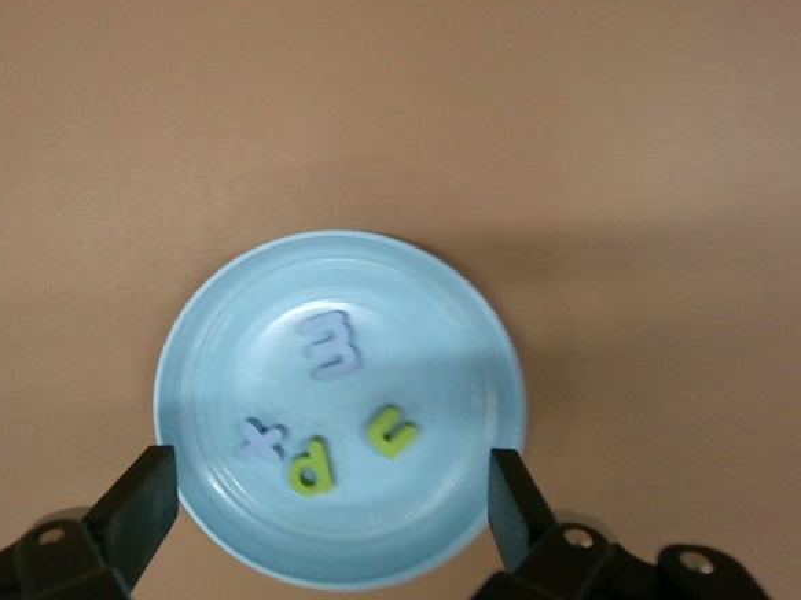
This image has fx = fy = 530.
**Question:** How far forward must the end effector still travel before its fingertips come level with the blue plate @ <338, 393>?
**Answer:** 142 millimetres from the fingertips.

